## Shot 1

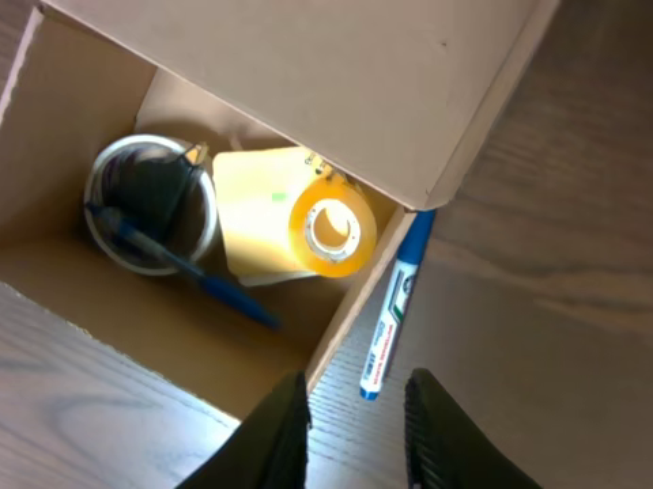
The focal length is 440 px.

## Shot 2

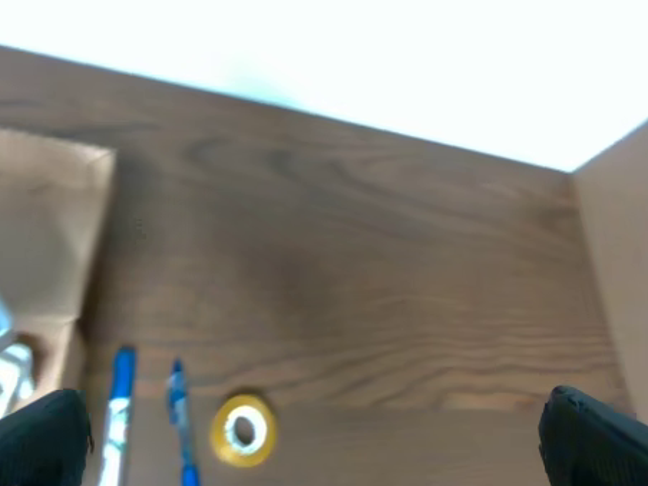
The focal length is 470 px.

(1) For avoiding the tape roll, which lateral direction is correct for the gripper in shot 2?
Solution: right
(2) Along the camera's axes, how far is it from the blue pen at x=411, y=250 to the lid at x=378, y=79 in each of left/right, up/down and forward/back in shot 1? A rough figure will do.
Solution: left 3 cm, up 8 cm, back 9 cm
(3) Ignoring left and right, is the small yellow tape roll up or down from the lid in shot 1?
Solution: down
